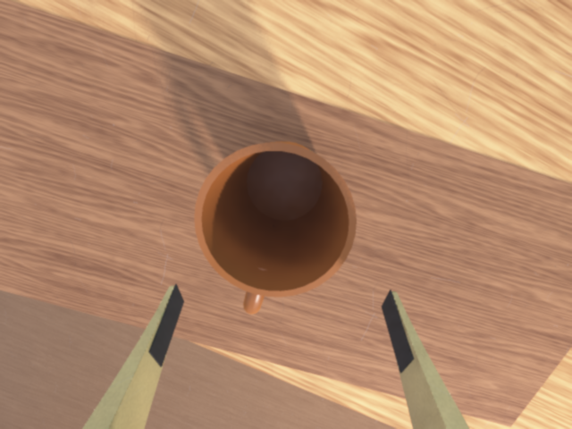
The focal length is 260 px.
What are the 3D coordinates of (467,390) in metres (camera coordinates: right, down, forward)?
(0.184, 0.178, 0.262)

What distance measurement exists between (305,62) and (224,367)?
4.446ft

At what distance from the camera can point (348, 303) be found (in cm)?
23.8

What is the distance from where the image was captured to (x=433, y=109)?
192 mm

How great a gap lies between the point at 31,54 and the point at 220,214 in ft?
0.66

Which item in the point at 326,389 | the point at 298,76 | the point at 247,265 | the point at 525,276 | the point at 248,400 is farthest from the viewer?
the point at 248,400

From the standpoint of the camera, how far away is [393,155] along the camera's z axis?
0.658 feet

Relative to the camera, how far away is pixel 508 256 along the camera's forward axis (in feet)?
0.72

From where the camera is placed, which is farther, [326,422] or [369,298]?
[326,422]

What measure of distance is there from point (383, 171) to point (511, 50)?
116 millimetres

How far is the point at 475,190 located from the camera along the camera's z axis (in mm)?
206

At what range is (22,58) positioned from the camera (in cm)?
19.0

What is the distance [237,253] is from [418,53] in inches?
7.31

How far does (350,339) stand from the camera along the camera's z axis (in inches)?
9.80

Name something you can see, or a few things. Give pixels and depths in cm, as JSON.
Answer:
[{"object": "mug", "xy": [274, 221], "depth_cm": 20.8}]

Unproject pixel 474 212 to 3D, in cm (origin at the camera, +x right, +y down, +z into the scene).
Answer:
(15.4, -0.2, 21.1)

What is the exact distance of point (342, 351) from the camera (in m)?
0.25

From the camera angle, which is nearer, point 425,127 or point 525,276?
point 425,127
